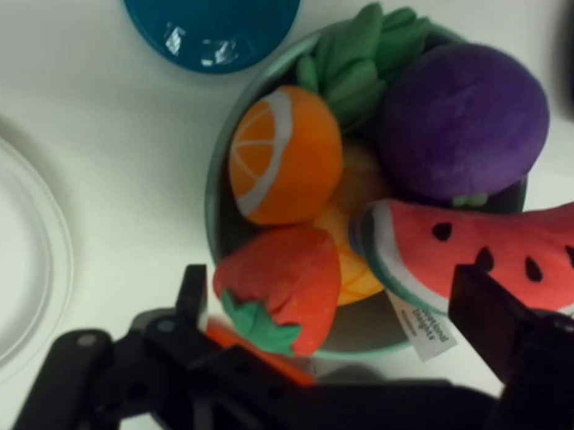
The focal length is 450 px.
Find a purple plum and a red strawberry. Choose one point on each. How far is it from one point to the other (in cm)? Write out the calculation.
Purple plum: pixel (463, 120), depth ≈ 17.4 cm
Red strawberry: pixel (284, 278), depth ≈ 16.7 cm
Gap across the image ≈ 9.2 cm
Depth gap = 17.4 - 16.7 = 0.7 cm
Straight-line distance = sqrt(gap across the image^2 + depth gap^2) = sqrt(9.2^2 + 0.7^2) = 9.2 cm
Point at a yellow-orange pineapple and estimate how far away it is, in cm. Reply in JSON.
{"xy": [355, 279], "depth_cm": 20.8}
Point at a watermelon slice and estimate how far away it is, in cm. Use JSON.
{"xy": [509, 252], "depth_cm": 16.8}
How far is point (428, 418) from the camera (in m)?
0.086
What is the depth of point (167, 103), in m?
0.261
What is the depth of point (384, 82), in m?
0.199
